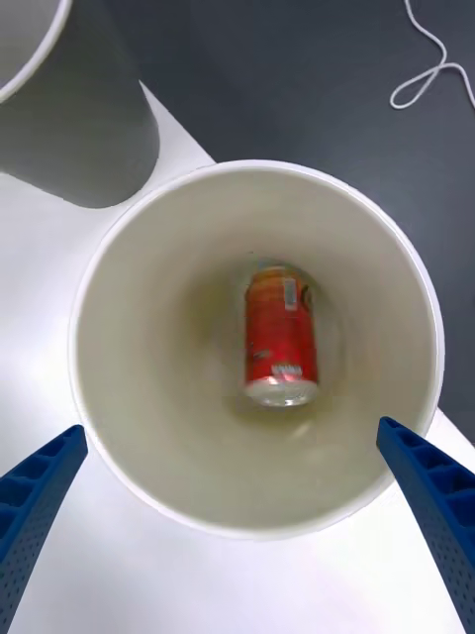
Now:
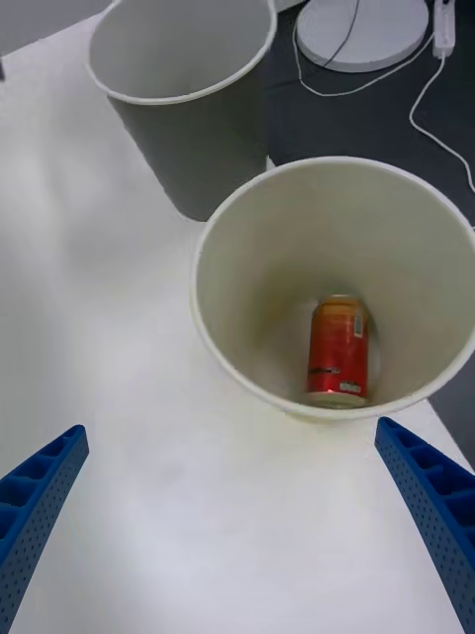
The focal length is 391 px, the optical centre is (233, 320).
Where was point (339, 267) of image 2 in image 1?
[267, 255]
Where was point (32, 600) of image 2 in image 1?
out of view
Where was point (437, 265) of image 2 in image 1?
[376, 272]
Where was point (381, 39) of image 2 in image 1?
out of view
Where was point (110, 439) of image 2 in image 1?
[86, 482]
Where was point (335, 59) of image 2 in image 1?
out of view
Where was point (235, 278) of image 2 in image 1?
[143, 328]
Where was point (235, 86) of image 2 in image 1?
[54, 62]
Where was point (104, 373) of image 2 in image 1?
[55, 416]
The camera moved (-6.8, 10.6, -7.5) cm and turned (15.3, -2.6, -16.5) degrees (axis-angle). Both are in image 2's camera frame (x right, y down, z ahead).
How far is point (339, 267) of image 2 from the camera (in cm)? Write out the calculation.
Match in image 1: (267, 255)
Lens distortion: small
Without the rotation = (267, 255) rotated by (-15.3, 2.6, 16.5) degrees = (287, 374)
Shift in y = 374 - 267 = 107 px
Pixels from centre = 374 - 320 = 54 px
Depth = (focal length * move down - pixels from centre * move ahead) / shift = (391 * 10.6 - 54 * (-7.5)) / 107 = (4144.6 - (-405)) / 107 = 4549.6 / 107 = 42.5 cm
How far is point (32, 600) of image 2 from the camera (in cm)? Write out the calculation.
Match in image 1: out of view, so can't triangulate
Depth by eye ~ 42.7 cm
